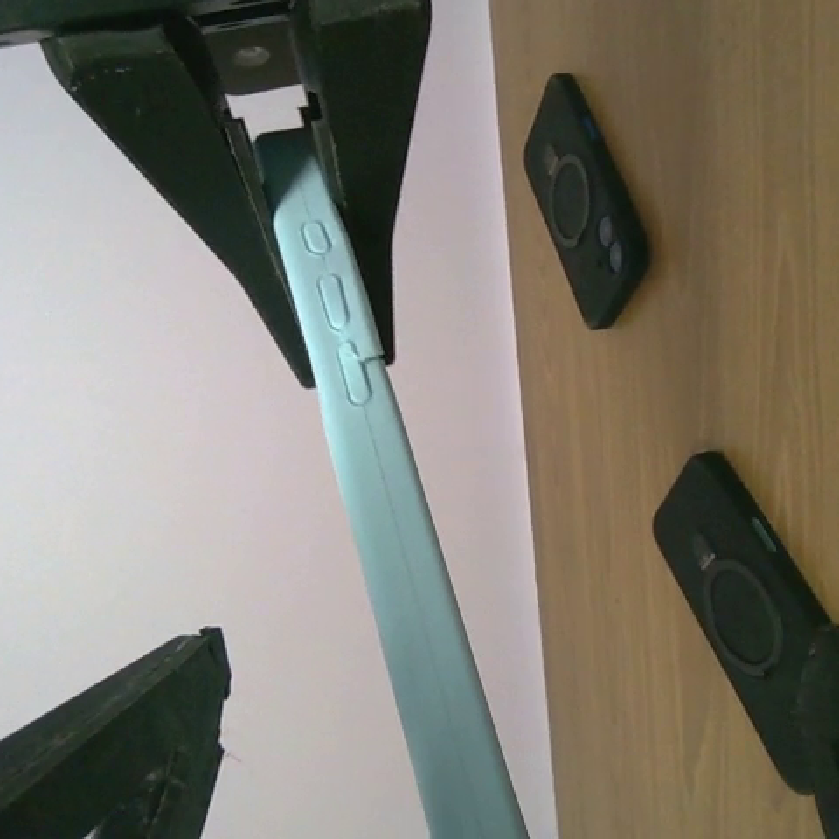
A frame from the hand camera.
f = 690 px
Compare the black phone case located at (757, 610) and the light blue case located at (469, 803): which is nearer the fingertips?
The light blue case
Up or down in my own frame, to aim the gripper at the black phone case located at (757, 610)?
Down
